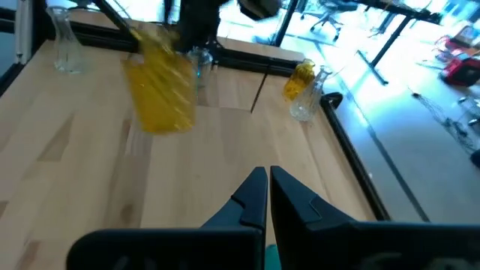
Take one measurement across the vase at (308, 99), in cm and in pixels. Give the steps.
Real size ≈ 14.6 cm
Edges: (295, 118), (330, 72)
Size in pixels = √((330 − 295)² + (118 − 72)²) = 58 px
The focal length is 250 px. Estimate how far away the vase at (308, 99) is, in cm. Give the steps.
Distance = focal length × real size / size in pixels = 250 × 14.6 / 58 = 62.9 cm
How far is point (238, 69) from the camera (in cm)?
73.5
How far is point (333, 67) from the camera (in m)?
3.008
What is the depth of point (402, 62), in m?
3.737
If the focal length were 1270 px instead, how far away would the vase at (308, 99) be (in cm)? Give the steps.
Distance = focal length × real size / size in pixels = 1270 × 14.6 / 58 = 319.7 cm
